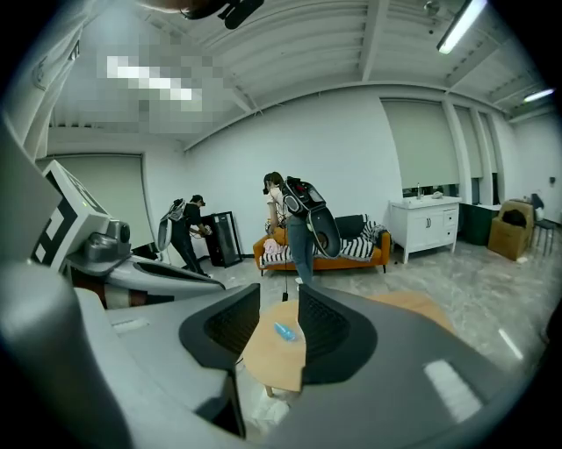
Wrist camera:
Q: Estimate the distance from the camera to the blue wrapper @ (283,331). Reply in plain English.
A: That's 52 cm.
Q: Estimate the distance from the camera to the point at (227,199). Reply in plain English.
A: That's 257 cm.
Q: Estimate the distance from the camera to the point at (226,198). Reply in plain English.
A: That's 257 cm.
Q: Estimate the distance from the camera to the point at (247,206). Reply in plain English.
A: That's 246 cm.
